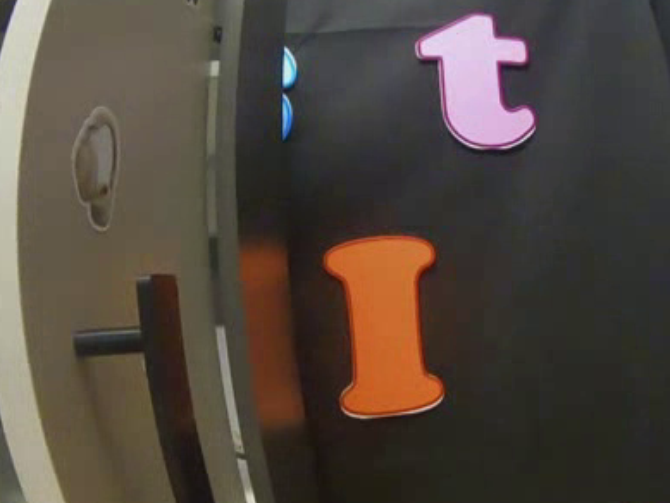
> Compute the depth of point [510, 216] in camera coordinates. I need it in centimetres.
27.4 cm
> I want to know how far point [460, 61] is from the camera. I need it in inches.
11.2 in
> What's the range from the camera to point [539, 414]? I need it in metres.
0.262 m
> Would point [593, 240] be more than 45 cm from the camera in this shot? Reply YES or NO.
NO
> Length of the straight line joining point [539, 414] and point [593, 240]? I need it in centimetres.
11.0 cm
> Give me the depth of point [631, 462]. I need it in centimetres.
25.1 cm
